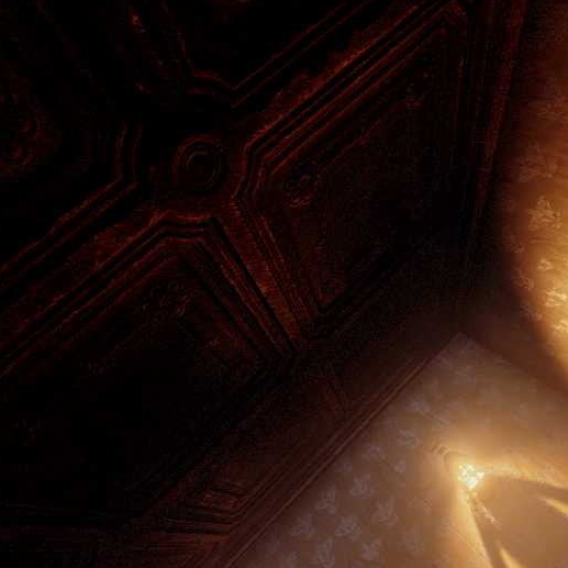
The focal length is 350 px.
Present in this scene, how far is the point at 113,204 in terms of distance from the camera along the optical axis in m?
1.27

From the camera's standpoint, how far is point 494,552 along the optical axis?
133 inches

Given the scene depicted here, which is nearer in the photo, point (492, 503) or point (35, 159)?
point (35, 159)

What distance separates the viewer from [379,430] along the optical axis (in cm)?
431

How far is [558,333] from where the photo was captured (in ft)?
11.3

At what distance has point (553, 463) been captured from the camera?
368 cm

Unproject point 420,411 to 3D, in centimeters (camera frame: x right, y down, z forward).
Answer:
(166, 157, 431)

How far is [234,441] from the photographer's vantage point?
2.76 metres

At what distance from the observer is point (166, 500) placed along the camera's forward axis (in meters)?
2.55

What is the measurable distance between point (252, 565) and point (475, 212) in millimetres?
4347

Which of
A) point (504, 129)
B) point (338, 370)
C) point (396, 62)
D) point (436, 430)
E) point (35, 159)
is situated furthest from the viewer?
point (436, 430)

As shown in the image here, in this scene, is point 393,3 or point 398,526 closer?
point 393,3

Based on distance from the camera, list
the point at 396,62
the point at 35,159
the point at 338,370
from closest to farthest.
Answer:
1. the point at 35,159
2. the point at 396,62
3. the point at 338,370

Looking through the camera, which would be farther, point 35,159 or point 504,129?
point 504,129

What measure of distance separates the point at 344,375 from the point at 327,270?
1558mm

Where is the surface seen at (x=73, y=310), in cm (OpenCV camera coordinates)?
(-84, 11, 136)

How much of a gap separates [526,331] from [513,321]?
0.15 m

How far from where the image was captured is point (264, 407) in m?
2.80

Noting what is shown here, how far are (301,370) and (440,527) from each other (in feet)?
8.01

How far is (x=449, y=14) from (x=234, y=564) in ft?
16.9

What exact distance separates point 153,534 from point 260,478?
3.89 feet

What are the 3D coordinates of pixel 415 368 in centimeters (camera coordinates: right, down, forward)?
(168, 109, 454)

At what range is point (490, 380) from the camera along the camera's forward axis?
4.31m
